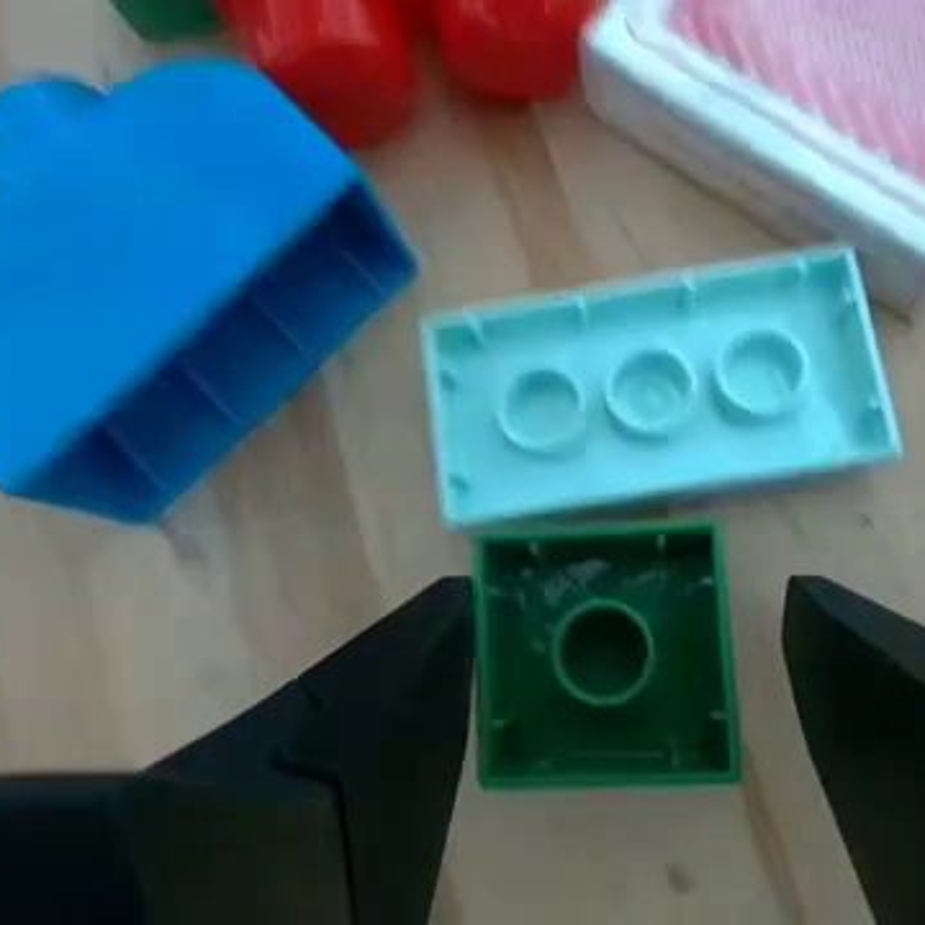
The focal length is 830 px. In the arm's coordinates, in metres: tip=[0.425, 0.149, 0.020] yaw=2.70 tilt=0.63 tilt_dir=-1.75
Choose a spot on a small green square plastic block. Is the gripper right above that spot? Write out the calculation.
Small green square plastic block: at (599, 682)
Going straight down, the gripper lands at: (628, 609)
Gap right in the image ≈ -0.004 m
Gap up in the image ≈ -0.010 m
Image right, in the arm's axes = (cos(yaw), sin(yaw)) = (cos(2.70), sin(2.70)) = (-0.904, 0.427)
Image up, in the arm's axes = (-sin(yaw), cos(yaw)) = (-0.427, -0.904)
Move = gap right × image right + gap up × image up = -0.004 × (-0.904, 0.427) + (-0.010) × (-0.427, -0.904) = (0.008, 0.007) m
Target = tip + move = (0.425, 0.149) + (0.008, 0.007) = (0.433, 0.156) m
Distance to move = √(0.008² + 0.007²) = 0.011 m
Lined up (within 0.02 m)? 0.011 < 0.02, so yes
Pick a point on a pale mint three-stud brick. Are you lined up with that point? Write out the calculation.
Pale mint three-stud brick: at (661, 389)
Going straight down, the gripper lands at: (628, 609)
Gap right in the image ≈ 0.004 m
Gap up in the image ≈ 0.032 m
Image right, in the arm's axes = (cos(yaw), sin(yaw)) = (cos(2.70), sin(2.70)) = (-0.904, 0.427)
Image up, in the arm's axes = (-sin(yaw), cos(yaw)) = (-0.427, -0.904)
Move = gap right × image right + gap up × image up = 0.004 × (-0.904, 0.427) + 0.032 × (-0.427, -0.904) = (-0.017, -0.027) m
Target = tip + move = (0.425, 0.149) + (-0.017, -0.027) = (0.408, 0.122) m
Distance to move = √((-0.017)² + (-0.027)²) = 0.032 m
Lined up (within 0.02 m)? 0.032 ≥ 0.02, so no
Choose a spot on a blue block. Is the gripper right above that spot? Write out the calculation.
Blue block: at (145, 283)
Going straight down, the gripper lands at: (628, 609)
Gap right in the image ≈ -0.062 m
Gap up in the image ≈ 0.042 m
Image right, in the arm's axes = (cos(yaw), sin(yaw)) = (cos(2.70), sin(2.70)) = (-0.904, 0.427)
Image up, in the arm's axes = (-sin(yaw), cos(yaw)) = (-0.427, -0.904)
Move = gap right × image right + gap up × image up = -0.062 × (-0.904, 0.427) + 0.042 × (-0.427, -0.904) = (0.038, -0.064) m
Target = tip + move = (0.425, 0.149) + (0.038, -0.064) = (0.463, 0.085) m
Distance to move = √(0.038² + (-0.064)²) = 0.074 m
Lined up (within 0.02 m)? 0.074 ≥ 0.02, so no
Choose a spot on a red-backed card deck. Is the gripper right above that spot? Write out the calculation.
Red-backed card deck: at (892, 93)
Going straight down, the gripper lands at: (628, 609)
Gap right in the image ≈ 0.038 m
Gap up in the image ≈ 0.071 m
Image right, in the arm's axes = (cos(yaw), sin(yaw)) = (cos(2.70), sin(2.70)) = (-0.904, 0.427)
Image up, in the arm's axes = (-sin(yaw), cos(yaw)) = (-0.427, -0.904)
Move = gap right × image right + gap up × image up = 0.038 × (-0.904, 0.427) + 0.071 × (-0.427, -0.904) = (-0.065, -0.048) m
Target = tip + move = (0.425, 0.149) + (-0.065, -0.048) = (0.360, 0.101) m
Distance to move = √((-0.065)² + (-0.048)²) = 0.081 m
Lined up (within 0.02 m)? 0.081 ≥ 0.02, so no
